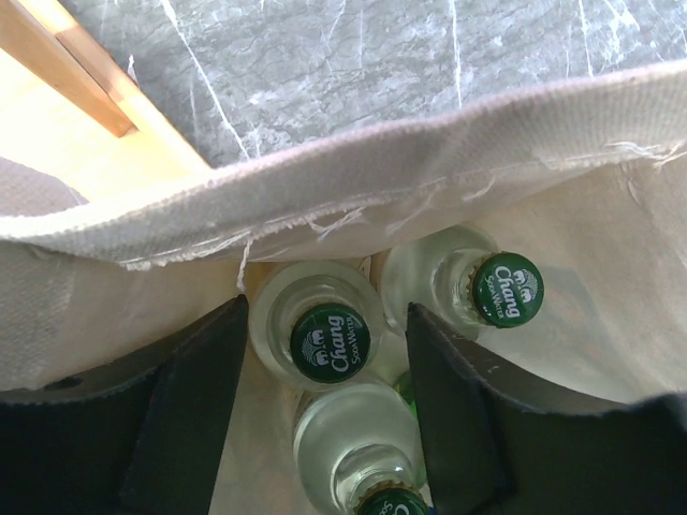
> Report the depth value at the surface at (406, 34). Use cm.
Roughly 32.1cm.
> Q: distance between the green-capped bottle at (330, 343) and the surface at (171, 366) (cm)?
Somewhere around 5.9cm.
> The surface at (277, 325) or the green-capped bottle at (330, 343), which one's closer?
The green-capped bottle at (330, 343).
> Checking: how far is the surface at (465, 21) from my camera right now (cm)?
That's 32.8cm.
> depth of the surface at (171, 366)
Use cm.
8.8cm from the camera.
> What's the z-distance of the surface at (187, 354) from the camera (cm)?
Roughly 9.6cm.
